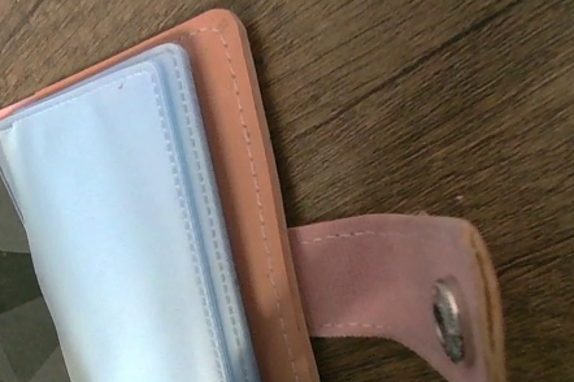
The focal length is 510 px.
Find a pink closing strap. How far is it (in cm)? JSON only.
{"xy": [396, 302], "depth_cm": 8.8}
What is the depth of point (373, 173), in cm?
8.7
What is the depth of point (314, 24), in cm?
8.6
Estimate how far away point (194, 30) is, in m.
0.093
